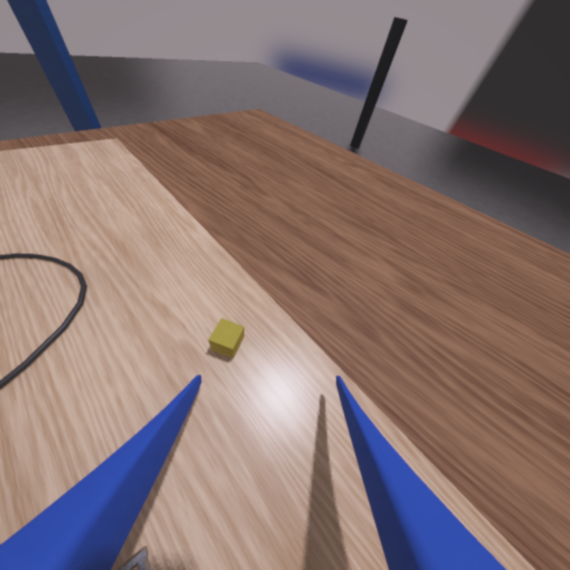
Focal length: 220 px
Of point (295,350) and point (397,239), the lower depth value goes to point (295,350).
Of the cube at (226,338) and point (113,164), the more distant from the viewpoint is point (113,164).
The z-distance from the camera to point (98,340) is 142 mm.
Of point (283,176) and point (237,118), the more distant from the viewpoint is point (237,118).
The camera is separated from point (527,493) by 129 mm.
